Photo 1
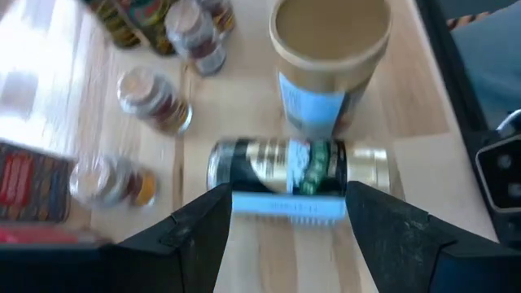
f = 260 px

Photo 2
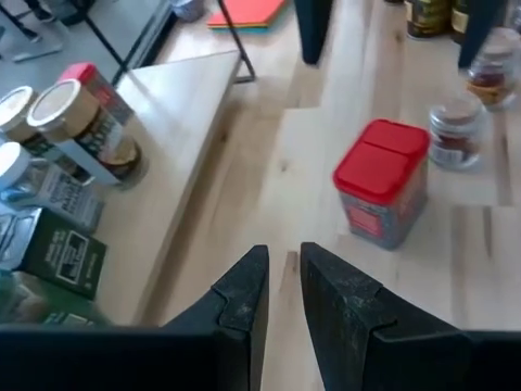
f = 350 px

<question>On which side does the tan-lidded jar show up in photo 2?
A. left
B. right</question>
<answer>A</answer>
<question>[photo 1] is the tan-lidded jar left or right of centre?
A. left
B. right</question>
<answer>A</answer>
